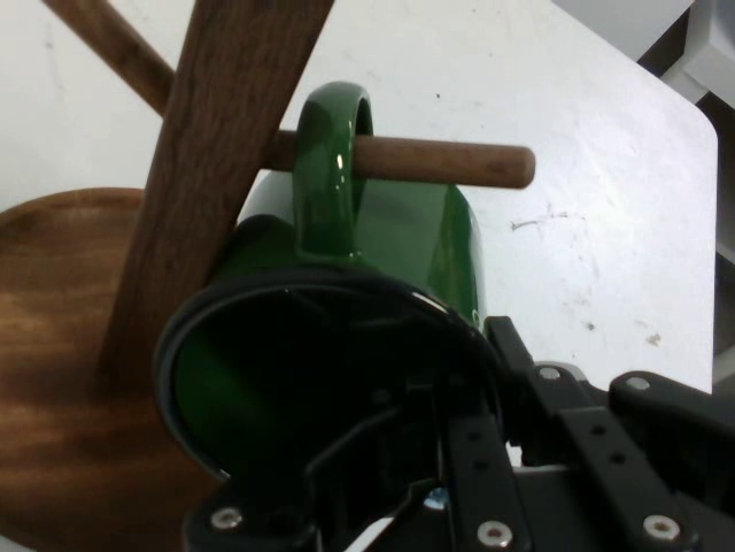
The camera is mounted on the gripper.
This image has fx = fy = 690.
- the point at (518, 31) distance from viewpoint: 51 centimeters
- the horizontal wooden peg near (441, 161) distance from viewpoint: 15 centimeters
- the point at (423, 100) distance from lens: 42 centimeters
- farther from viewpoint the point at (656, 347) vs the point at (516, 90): The point at (516, 90)
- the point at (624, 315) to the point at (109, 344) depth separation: 18 centimeters
